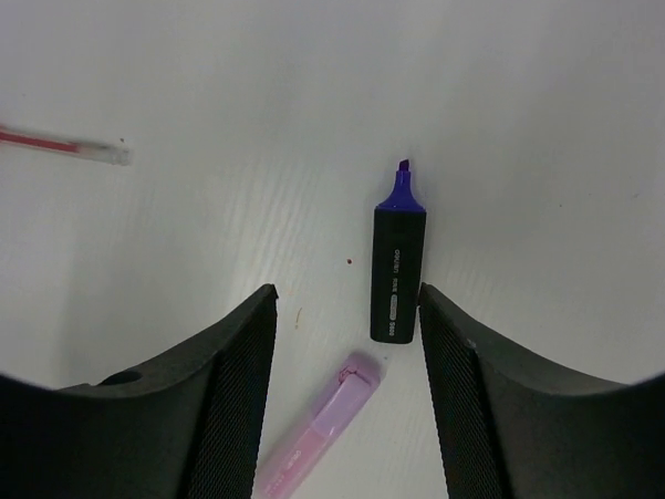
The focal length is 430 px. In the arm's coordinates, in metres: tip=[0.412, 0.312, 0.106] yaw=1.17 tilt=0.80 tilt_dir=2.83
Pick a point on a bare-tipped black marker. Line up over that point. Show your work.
Bare-tipped black marker: at (398, 272)
Where the gripper would land: (362, 259)
Offset right in the image ≈ 0.021 m
Offset up in the image ≈ -0.005 m
Image right, in the arm's axes = (cos(yaw), sin(yaw)) = (cos(1.17), sin(1.17)) = (0.390, 0.921)
Image up, in the arm's axes = (-sin(yaw), cos(yaw)) = (-0.921, 0.390)
Move = offset right · image right + offset up · image up = 0.021 · (0.390, 0.921) + (-0.005) · (-0.921, 0.390) = (0.013, 0.017) m
New position = tip + move = (0.412, 0.312) + (0.013, 0.017) = (0.425, 0.329) m
Distance to move = √(0.013² + 0.017²) = 0.021 m
Lined up before the move (within 0.02 m)? 0.021 ≥ 0.02, so no
